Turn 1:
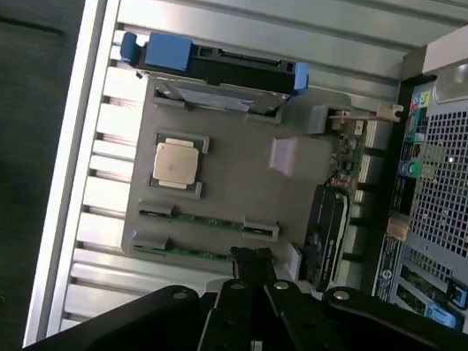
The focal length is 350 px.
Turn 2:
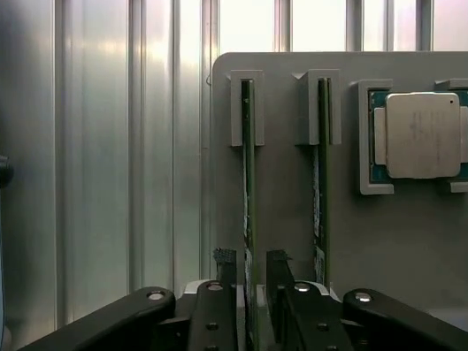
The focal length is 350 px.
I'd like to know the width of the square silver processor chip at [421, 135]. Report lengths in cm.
It's about 3.9 cm across.
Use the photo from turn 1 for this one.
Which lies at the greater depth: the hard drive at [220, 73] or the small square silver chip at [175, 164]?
Looks like the small square silver chip.
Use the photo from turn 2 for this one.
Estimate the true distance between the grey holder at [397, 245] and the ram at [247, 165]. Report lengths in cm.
About 9.5 cm apart.
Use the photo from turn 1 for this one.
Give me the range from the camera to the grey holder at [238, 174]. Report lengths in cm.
That's 37.0 cm.
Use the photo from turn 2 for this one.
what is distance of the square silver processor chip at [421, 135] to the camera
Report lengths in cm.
Roughly 17.2 cm.
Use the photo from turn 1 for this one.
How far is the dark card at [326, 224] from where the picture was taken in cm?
The dark card at [326, 224] sits about 31.1 cm away.
